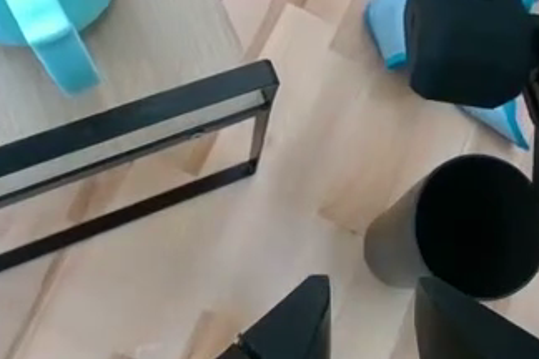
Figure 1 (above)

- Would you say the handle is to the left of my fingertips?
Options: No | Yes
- Yes
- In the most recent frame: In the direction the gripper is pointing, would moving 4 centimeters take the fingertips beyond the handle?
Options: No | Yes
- No
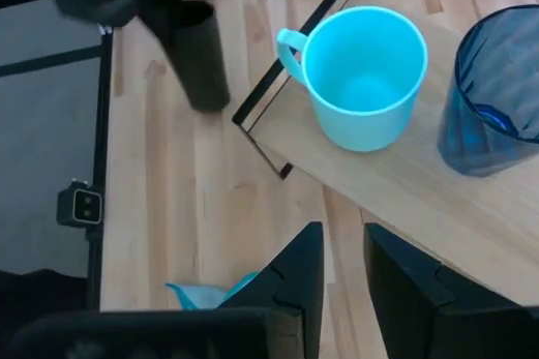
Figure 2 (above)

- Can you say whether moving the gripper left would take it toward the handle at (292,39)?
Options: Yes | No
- Yes
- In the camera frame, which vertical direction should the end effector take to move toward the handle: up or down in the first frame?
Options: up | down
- up
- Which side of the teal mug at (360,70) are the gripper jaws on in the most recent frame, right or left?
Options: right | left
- left
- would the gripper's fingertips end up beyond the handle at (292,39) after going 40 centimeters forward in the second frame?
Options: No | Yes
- Yes
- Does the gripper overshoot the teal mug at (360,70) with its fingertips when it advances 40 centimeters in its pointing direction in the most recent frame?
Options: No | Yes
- Yes
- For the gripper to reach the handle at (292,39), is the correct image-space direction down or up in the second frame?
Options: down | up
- up
